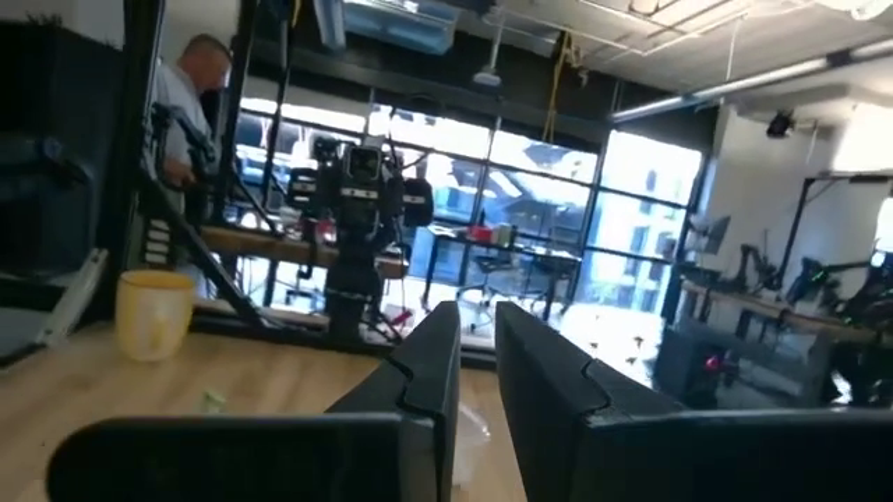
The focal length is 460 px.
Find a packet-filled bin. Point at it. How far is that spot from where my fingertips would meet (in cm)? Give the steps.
Where the fingertips would meet: pixel (488, 325), depth ~ 10.9 cm
Packet-filled bin: pixel (154, 301), depth ~ 54.9 cm
Forward = object depth - fingertip depth = 54.9 - 10.9 = 44.0 cm
Right of the fingertips ~ -36.2 cm
Down from the fingertips ~ 4.7 cm
Total distance = sqrt(forward**2 + right**2 + down**2) = sqrt(44.0**2 + (-36.2)**2 + 4.7**2) = 57.2 cm
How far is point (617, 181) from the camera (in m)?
4.634
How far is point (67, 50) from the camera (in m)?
2.605
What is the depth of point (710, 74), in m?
4.077
